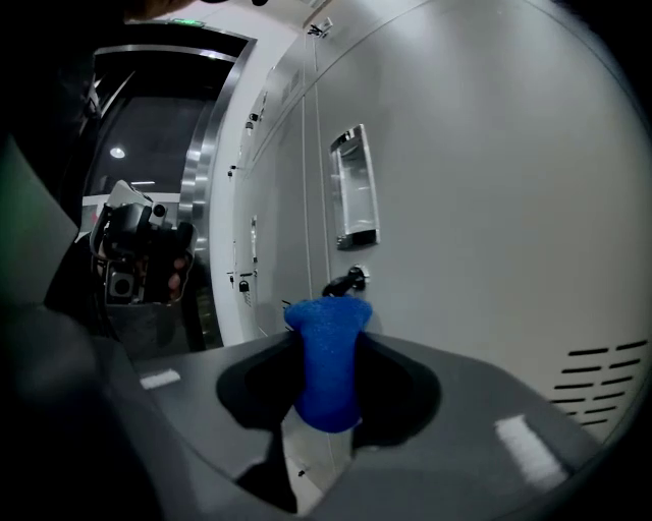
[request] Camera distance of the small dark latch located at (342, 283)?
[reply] 11.6 cm
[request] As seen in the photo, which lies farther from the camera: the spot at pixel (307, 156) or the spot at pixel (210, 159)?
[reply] the spot at pixel (210, 159)
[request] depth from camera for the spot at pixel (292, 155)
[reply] 19.7 cm
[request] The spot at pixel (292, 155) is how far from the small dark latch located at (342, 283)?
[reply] 19.6 cm
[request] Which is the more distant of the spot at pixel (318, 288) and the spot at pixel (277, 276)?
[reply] the spot at pixel (277, 276)
